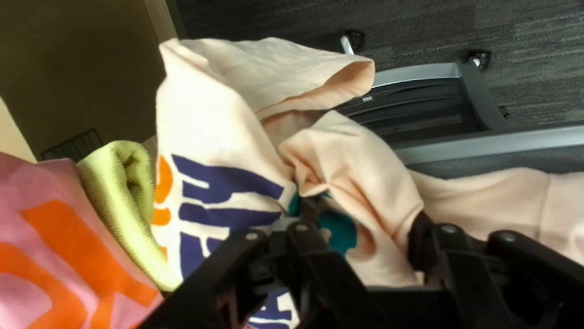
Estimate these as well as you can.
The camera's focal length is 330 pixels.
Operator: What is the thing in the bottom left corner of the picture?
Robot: Pink fabric with orange markings
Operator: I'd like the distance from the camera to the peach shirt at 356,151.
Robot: About 14.4 centimeters.
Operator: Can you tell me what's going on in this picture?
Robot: A black gripper is reaching into a bunch of crumpled, pale peach fabric with dark purple and orange printing. More fabric, in pink and yellow-green, lies to the left. Behind it are a grey metal frame with small wheels and a dark carpeted floor.
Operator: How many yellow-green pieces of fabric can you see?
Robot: One
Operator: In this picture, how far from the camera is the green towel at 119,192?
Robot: The depth is 19.6 centimeters.
